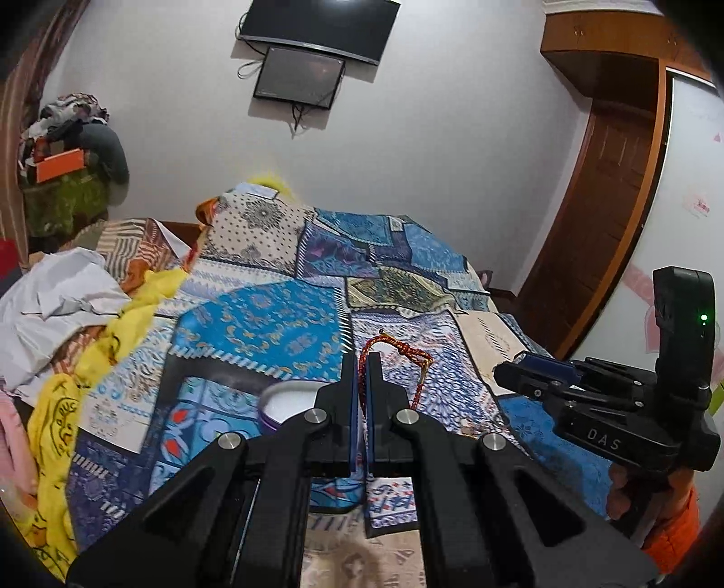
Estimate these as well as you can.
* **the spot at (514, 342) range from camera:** 457 millimetres
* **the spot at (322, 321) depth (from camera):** 388 millimetres
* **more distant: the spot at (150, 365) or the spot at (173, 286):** the spot at (173, 286)
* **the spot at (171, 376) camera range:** 236 millimetres
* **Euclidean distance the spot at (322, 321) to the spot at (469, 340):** 220 millimetres
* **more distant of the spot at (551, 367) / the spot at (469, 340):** the spot at (469, 340)
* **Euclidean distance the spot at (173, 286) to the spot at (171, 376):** 287 millimetres
